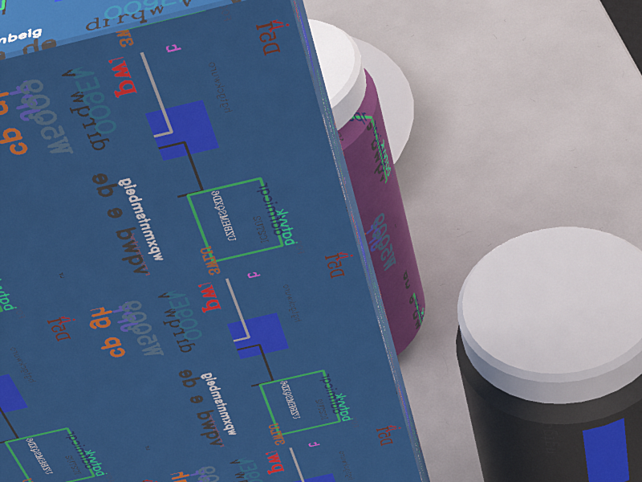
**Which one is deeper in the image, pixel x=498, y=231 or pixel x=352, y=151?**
Pixel x=498, y=231.

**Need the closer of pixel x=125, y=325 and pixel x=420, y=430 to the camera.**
Pixel x=125, y=325.

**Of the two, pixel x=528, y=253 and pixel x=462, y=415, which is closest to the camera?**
Pixel x=528, y=253.

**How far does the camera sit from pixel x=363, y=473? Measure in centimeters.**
41.2 cm.

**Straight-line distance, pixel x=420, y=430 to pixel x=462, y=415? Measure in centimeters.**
1.9 cm.

